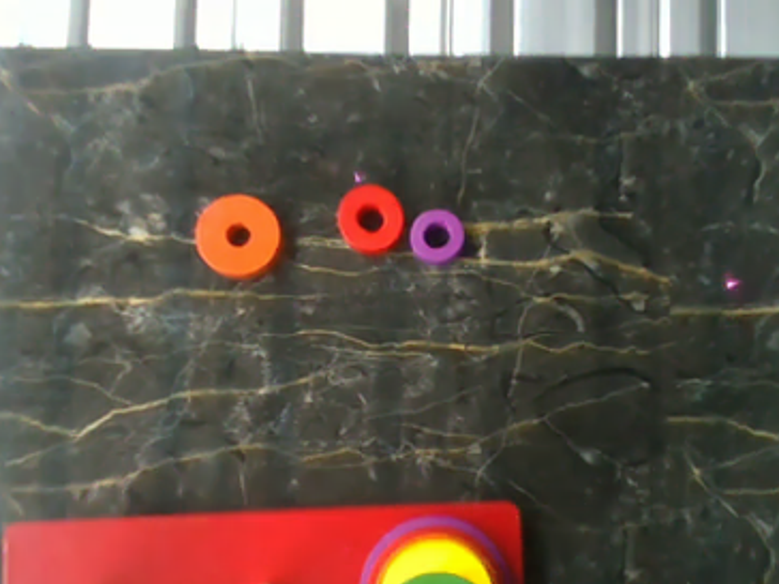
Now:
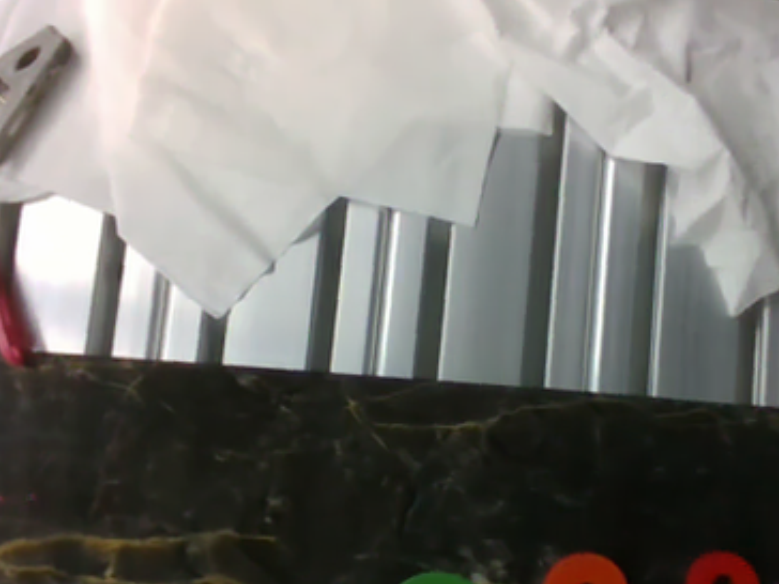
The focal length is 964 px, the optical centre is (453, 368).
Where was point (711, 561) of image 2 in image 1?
[357, 194]
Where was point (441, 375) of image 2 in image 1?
[94, 42]
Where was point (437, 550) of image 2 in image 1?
[95, 207]
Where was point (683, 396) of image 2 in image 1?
[333, 48]
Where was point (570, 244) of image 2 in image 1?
out of view
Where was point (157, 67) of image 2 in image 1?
out of view
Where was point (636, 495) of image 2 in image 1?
[289, 144]
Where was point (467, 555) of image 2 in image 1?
[125, 209]
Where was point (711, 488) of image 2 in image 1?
[362, 133]
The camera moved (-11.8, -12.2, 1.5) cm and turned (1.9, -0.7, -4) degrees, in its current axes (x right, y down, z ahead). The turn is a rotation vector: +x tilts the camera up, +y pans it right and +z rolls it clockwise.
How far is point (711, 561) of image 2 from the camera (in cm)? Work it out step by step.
Same point in image 1: (357, 194)
Lens distortion: small
Without the rotation = (357, 194) rotated by (-1.9, 0.7, 4) degrees = (381, 221)
Shift in y = 221 - 561 = -340 px
Pixels from centre = 221 - 368 = -147 px
Depth = (focal length × move down - pixels from centre × move ahead) / shift = (964 × (-12.2) - (-147) × 1.5) / (-340) = (-11760.8 - (-220.5)) / (-340) = -11540.3 / (-340) = 33.9 cm
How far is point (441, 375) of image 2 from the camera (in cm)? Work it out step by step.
Same point in image 1: (94, 42)
Lens distortion: small
Without the rotation = (94, 42) rotated by (-1.9, 0.7, 4) degrees = (133, 55)
Shift in y = 55 - 375 = -320 px
Pixels from centre = 55 - 368 = -313 px
Depth = (focal length × move down - pixels from centre × move ahead) / shift = (964 × (-12.2) - (-313) × 1.5) / (-320) = (-11760.8 - (-469.5)) / (-320) = -11291.3 / (-320) = 35.3 cm
